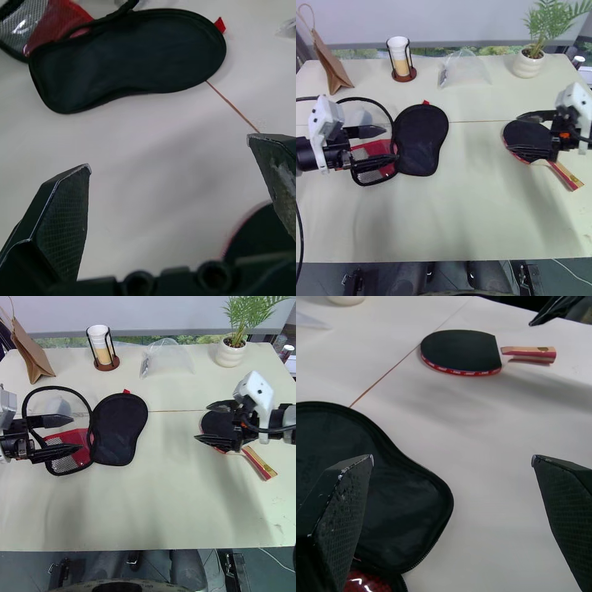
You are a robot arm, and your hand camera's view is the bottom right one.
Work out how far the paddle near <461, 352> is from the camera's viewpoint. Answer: 44.1 cm
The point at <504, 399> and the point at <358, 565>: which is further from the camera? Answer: the point at <504, 399>
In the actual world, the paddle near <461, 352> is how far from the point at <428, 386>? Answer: 11.2 cm
